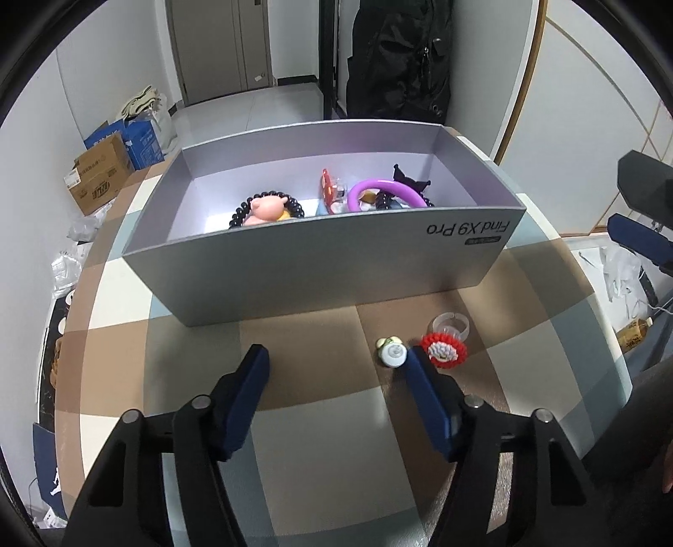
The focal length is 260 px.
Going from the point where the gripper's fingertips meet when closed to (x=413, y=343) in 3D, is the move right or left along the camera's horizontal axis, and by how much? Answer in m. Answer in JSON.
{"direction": "right", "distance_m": 0.040}

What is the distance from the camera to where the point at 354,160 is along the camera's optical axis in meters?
0.166

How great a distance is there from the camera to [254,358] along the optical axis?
0.100m

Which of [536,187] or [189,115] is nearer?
[536,187]

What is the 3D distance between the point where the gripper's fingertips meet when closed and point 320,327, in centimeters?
1.6

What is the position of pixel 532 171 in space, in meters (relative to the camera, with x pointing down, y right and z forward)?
(-0.241, 0.412, 0.386)

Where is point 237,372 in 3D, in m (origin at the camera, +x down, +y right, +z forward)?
(0.032, -0.037, 0.090)

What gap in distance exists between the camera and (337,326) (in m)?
0.133

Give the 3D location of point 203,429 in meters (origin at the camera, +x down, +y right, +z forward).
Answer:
(0.042, -0.039, 0.061)

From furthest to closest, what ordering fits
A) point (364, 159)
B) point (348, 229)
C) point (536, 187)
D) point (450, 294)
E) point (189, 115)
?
point (189, 115) → point (536, 187) → point (364, 159) → point (450, 294) → point (348, 229)

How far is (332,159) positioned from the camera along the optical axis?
16.3cm

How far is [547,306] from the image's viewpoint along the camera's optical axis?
0.449 feet

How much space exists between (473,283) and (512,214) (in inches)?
2.23

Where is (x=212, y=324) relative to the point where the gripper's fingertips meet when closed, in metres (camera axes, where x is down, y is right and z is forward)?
(-0.014, -0.068, 0.001)

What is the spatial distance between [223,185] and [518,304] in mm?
216

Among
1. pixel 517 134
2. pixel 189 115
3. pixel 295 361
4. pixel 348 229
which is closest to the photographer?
pixel 348 229

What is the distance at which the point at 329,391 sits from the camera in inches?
4.47

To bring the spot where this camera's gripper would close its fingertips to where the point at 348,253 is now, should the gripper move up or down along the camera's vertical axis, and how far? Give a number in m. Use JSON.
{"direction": "up", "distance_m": 0.048}

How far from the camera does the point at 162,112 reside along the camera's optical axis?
930mm

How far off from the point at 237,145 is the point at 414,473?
0.206m

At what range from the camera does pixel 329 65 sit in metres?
0.714

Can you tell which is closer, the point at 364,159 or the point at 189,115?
the point at 364,159

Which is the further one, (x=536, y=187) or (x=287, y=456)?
(x=536, y=187)

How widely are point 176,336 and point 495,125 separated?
0.495 m

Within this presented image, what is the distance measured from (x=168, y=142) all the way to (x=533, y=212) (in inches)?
65.58

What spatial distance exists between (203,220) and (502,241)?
19.3cm

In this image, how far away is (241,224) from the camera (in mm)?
166
